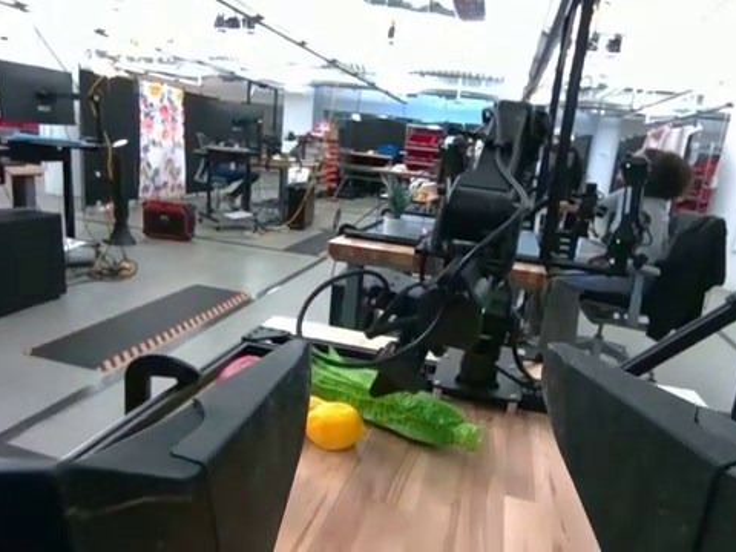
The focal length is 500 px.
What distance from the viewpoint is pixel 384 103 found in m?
5.475

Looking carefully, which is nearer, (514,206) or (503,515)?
(503,515)

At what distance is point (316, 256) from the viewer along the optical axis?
491.4cm

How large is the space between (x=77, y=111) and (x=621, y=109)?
4.901 meters

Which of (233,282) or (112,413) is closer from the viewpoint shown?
(112,413)

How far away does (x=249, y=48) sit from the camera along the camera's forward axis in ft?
18.144

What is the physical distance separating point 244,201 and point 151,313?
2733mm

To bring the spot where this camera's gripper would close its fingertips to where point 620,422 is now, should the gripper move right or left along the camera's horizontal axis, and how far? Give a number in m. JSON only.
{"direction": "right", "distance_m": 0.024}

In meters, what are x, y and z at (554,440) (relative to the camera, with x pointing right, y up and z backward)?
(0.241, -0.213, -0.626)

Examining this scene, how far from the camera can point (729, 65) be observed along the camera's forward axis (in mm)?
4302

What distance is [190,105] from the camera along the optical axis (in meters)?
5.604

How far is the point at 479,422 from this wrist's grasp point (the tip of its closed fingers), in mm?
594

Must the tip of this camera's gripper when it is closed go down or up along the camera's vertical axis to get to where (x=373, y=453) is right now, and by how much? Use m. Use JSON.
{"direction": "down", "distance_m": 0.186}

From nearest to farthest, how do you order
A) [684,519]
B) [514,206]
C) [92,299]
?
[684,519], [514,206], [92,299]

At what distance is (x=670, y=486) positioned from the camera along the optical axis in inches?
2.50

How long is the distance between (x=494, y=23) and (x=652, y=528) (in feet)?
18.495

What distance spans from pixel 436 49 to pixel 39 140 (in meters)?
3.661

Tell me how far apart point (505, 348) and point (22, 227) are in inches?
124.49

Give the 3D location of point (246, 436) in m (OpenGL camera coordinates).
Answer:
(-0.017, -0.022, -0.069)

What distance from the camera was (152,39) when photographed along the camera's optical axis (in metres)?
5.536

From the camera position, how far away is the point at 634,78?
15.217ft

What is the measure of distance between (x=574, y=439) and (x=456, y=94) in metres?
5.572

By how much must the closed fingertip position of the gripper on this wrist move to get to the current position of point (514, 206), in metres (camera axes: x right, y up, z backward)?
(0.149, 0.098, -0.441)

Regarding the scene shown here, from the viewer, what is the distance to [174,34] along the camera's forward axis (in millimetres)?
5544

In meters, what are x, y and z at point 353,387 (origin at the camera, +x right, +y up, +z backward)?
(-0.018, -0.145, -0.650)

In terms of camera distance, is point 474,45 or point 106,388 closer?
point 106,388

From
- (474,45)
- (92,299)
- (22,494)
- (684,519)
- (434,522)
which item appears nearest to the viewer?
(22,494)
